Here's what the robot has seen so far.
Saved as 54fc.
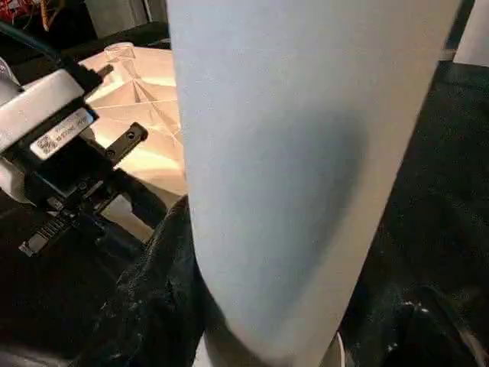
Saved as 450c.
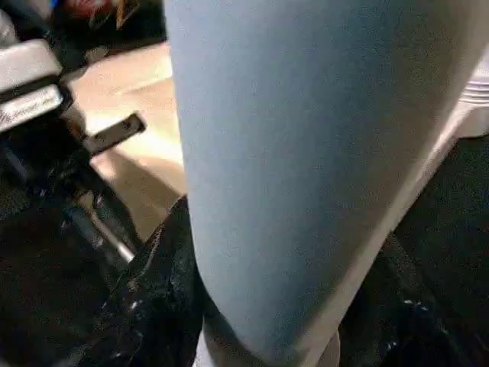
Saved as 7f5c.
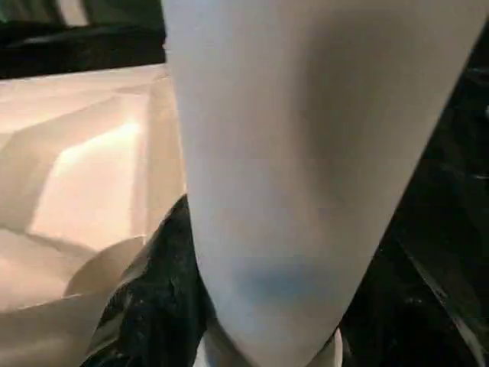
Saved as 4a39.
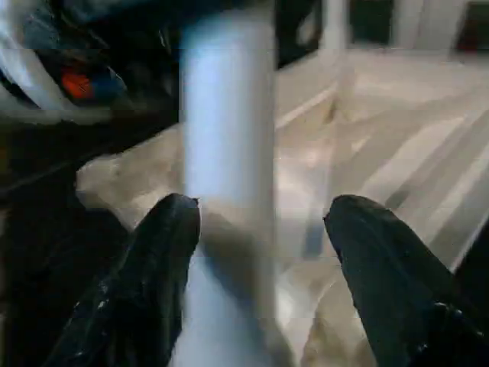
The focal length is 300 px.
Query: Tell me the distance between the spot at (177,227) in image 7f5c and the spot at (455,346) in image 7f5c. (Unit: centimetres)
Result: 6
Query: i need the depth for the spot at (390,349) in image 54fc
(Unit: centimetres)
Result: 6
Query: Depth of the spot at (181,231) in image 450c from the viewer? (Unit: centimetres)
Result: 8
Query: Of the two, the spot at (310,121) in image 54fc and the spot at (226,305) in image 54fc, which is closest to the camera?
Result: spot at (310,121) in image 54fc
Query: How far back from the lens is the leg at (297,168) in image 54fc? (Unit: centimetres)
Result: 5
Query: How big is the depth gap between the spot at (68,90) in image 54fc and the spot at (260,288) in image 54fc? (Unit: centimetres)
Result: 12
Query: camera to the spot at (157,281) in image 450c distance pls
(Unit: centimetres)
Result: 6
